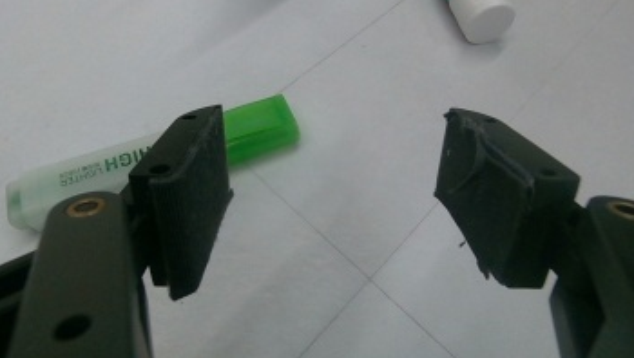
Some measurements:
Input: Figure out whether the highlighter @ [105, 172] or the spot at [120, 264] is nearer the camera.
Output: The spot at [120, 264] is the nearer one.
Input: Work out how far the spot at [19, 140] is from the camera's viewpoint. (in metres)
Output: About 0.179 metres from the camera.
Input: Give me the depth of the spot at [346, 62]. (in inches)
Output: It's 8.2 inches away.
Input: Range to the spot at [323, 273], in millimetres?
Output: About 154 millimetres from the camera.
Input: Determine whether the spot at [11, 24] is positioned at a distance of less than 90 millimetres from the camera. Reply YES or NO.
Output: NO.
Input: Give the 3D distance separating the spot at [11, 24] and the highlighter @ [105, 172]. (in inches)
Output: Straight line: 5.3 inches.
